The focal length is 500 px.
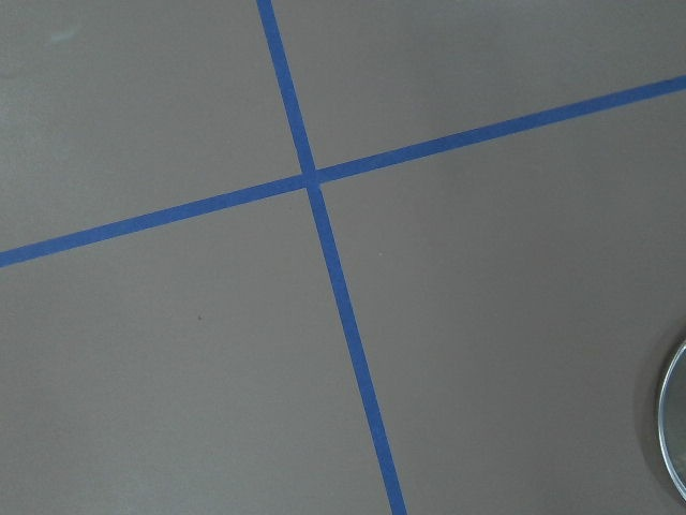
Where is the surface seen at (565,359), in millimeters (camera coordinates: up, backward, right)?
(-71, -354, 158)

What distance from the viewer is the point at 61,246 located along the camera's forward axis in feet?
1.141

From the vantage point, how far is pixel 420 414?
0.351m

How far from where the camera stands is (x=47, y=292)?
0.347 m

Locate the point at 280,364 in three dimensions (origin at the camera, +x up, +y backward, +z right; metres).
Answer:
(-0.074, -0.350, -0.044)

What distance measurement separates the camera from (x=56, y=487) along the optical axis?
346mm

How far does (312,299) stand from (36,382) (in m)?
0.201

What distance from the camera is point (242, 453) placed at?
0.349 metres

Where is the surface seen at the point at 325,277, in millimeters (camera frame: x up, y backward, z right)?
(-13, -351, -13)

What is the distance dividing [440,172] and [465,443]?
19.3 cm

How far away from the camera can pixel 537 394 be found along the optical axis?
35.3 cm

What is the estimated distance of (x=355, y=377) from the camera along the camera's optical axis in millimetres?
351

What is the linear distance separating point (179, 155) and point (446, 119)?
0.625ft

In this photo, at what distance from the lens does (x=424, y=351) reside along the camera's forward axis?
352mm

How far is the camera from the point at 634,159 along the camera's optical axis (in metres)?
0.357

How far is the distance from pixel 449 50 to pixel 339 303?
0.644ft

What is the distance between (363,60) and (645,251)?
244mm

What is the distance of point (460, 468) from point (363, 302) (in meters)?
0.136
